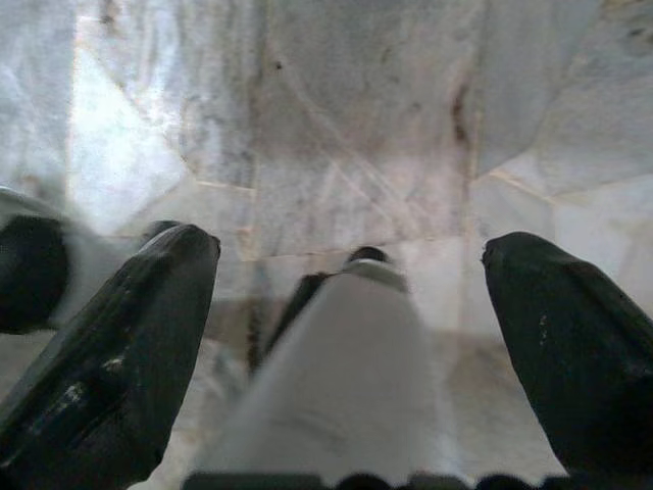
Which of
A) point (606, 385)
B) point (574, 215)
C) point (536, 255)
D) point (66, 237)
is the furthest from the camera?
point (574, 215)

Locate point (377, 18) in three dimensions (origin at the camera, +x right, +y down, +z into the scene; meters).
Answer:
(0.071, -0.312, 0.574)

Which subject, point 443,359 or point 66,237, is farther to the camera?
point 443,359

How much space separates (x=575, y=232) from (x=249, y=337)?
0.48 meters

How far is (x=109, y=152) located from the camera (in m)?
0.63

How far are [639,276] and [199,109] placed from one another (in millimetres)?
658

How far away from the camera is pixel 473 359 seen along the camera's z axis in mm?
588

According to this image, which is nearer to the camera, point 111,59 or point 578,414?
point 578,414

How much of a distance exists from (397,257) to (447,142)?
176 mm

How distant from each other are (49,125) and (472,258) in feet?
2.21

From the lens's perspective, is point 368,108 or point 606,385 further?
point 368,108

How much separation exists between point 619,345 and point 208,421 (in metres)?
0.67

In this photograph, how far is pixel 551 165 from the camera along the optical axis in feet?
1.84

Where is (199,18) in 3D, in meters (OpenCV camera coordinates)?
(-0.187, -0.330, 0.606)

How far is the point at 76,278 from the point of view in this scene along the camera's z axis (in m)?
0.30

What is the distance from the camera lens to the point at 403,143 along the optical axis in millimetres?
582

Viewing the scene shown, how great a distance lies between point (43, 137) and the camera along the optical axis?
0.64 meters

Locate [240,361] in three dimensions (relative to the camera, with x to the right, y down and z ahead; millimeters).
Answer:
(-129, 179, 622)

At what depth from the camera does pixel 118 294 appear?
0.07 metres

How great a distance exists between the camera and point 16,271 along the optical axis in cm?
26.5

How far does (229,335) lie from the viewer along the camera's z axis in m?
0.62

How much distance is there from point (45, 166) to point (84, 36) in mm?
210

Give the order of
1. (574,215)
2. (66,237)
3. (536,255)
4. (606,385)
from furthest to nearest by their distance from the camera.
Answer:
(574,215)
(66,237)
(536,255)
(606,385)
